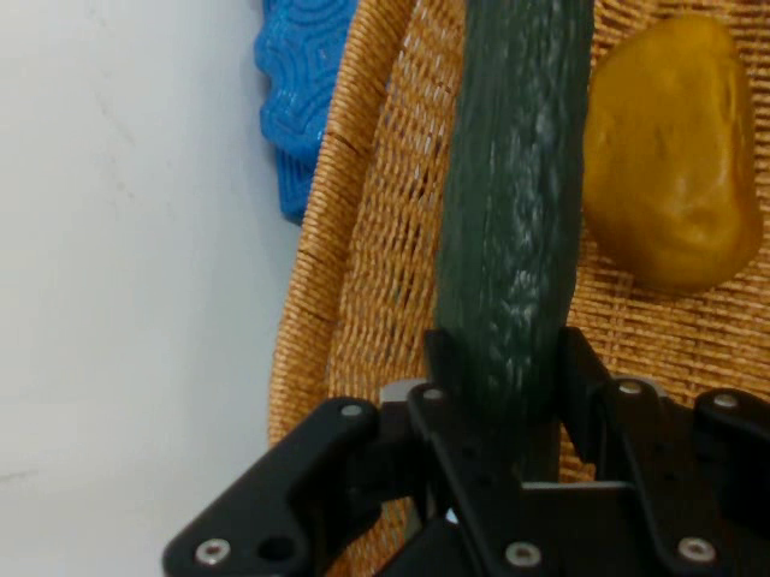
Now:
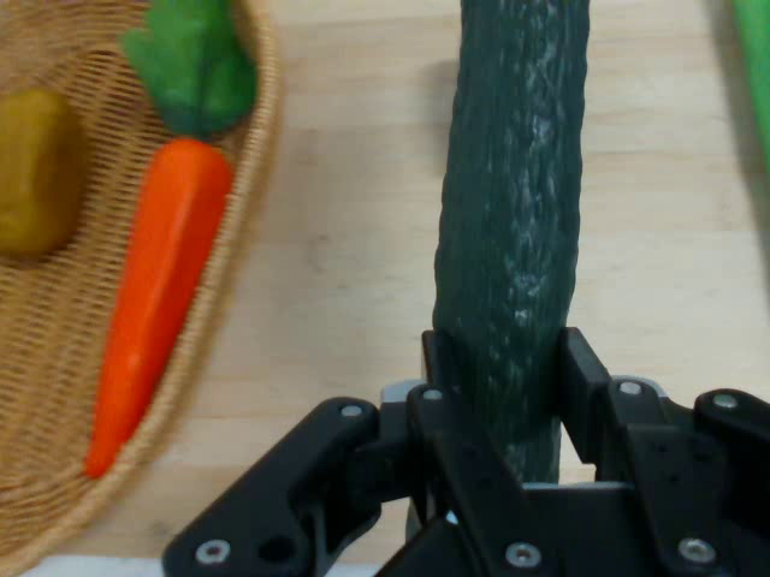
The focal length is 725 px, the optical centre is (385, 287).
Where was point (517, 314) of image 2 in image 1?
moved
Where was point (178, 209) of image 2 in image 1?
out of view
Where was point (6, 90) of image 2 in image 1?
hidden
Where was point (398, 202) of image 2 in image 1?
out of view
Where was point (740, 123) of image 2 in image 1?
out of view
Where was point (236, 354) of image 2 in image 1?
out of view
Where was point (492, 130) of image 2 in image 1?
moved
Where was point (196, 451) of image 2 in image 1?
out of view
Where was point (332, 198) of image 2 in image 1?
out of view
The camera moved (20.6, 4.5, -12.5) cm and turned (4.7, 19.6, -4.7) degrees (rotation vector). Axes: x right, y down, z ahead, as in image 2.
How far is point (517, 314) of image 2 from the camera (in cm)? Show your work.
In image 1: it moved, so can't triangulate
Depth: about 17.8 cm
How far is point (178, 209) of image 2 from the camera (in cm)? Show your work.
In image 1: out of view, so can't triangulate
Depth: about 36.4 cm
